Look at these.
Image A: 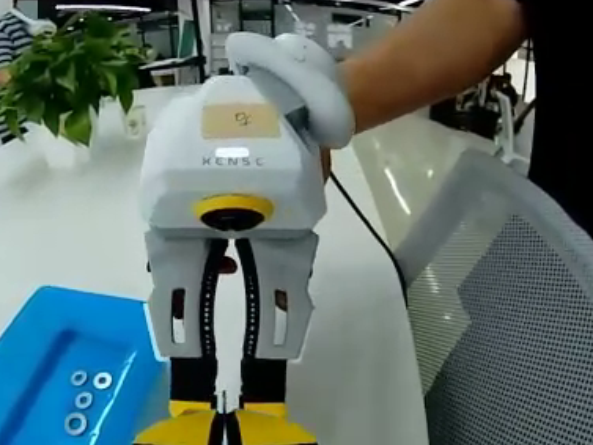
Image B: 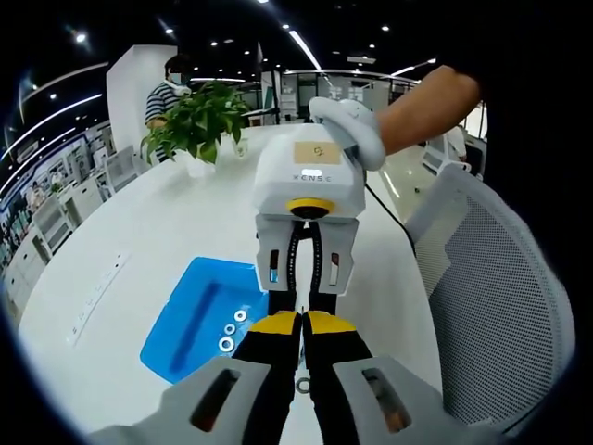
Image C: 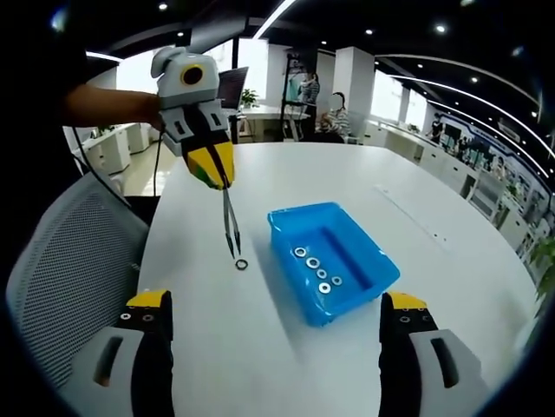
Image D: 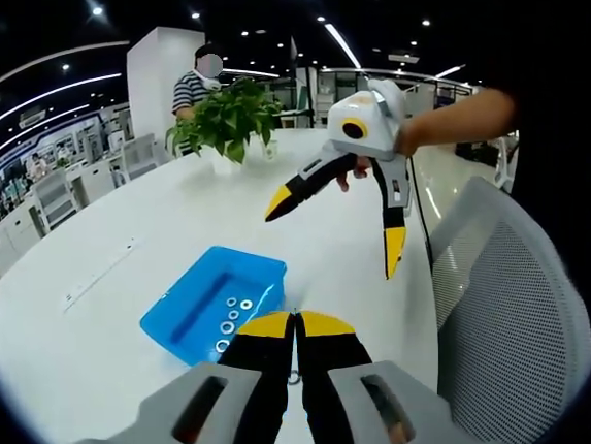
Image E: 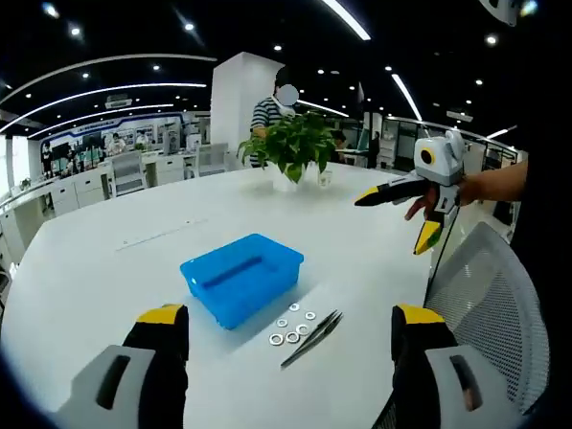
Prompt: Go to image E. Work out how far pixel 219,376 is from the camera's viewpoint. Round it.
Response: 16 cm

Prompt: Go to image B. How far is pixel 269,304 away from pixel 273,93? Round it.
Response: 201 cm

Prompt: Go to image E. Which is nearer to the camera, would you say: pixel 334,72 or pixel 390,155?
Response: pixel 334,72

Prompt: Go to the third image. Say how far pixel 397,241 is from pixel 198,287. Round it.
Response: 36 cm

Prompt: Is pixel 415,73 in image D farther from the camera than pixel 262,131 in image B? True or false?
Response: true

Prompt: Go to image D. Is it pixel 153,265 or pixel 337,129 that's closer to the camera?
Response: pixel 337,129

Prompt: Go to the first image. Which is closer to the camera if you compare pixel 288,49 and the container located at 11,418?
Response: pixel 288,49

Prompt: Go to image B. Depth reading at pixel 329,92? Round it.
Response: 508 cm

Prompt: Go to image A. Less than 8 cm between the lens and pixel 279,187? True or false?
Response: false

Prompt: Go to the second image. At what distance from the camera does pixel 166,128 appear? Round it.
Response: 47 cm

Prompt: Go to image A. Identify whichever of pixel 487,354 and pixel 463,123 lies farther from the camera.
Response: pixel 463,123

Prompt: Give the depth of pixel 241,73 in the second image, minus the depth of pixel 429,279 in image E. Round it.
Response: 380 cm

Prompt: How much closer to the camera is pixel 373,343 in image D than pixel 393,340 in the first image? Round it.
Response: 6 cm

